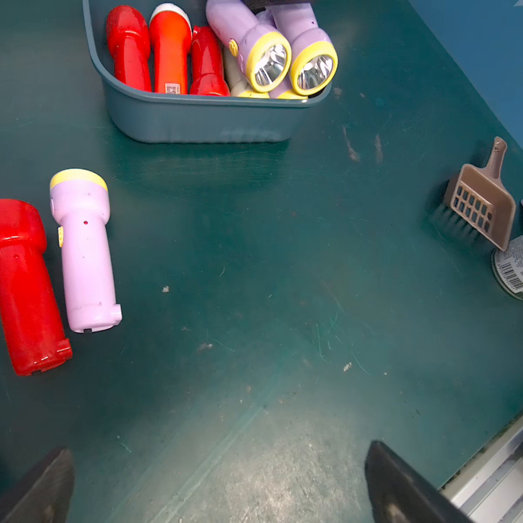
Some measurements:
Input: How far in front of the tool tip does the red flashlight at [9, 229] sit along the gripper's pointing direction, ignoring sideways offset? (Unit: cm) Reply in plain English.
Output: In the gripper's forward direction, the gap from the tips to the red flashlight at [9, 229] measures 13.5 centimetres.
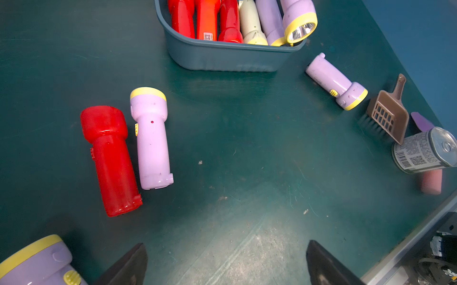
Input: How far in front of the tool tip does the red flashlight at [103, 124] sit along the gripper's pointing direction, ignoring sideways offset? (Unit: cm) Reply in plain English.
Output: In the gripper's forward direction, the gap from the tips to the red flashlight at [103, 124] measures 10.9 centimetres.
